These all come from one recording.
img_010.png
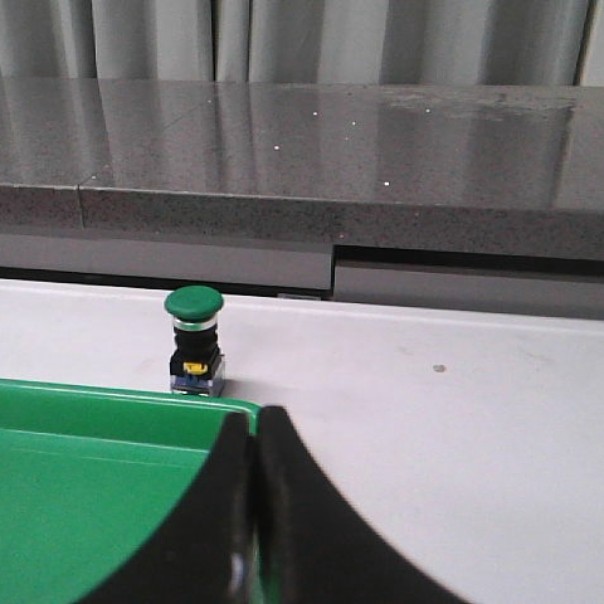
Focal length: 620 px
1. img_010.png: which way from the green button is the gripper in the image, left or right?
right
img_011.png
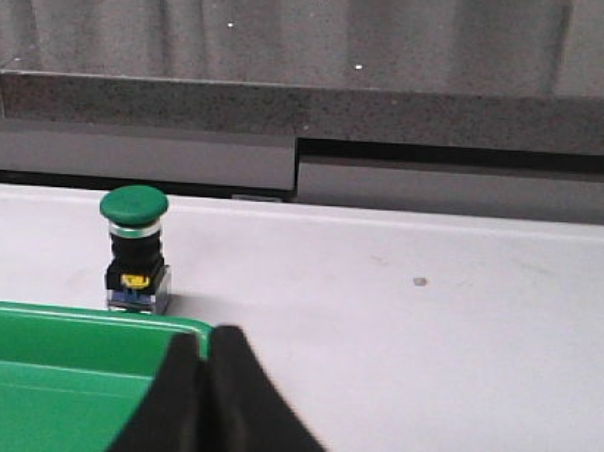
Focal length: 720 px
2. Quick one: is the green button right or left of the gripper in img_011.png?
left
